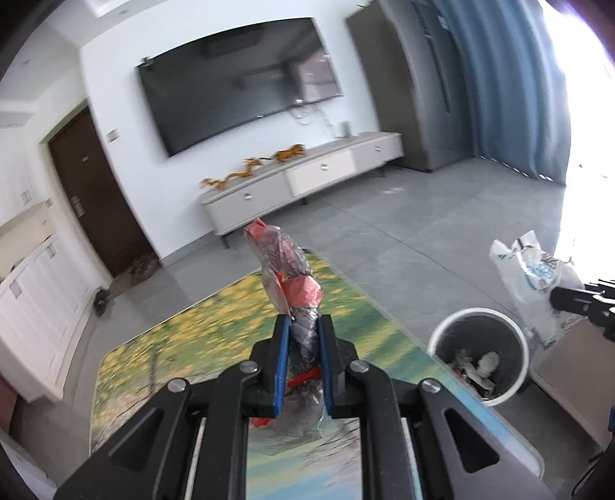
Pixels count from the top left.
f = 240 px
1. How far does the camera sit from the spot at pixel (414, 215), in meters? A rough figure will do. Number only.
1.4
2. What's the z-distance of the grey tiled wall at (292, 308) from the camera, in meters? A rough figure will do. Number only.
can't see any grey tiled wall
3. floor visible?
yes
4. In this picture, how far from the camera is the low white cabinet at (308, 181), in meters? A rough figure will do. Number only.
1.8
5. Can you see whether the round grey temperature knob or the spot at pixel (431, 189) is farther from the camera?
no round grey temperature knob in view
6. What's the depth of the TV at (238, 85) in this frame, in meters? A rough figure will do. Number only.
1.4
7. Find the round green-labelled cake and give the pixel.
not in view
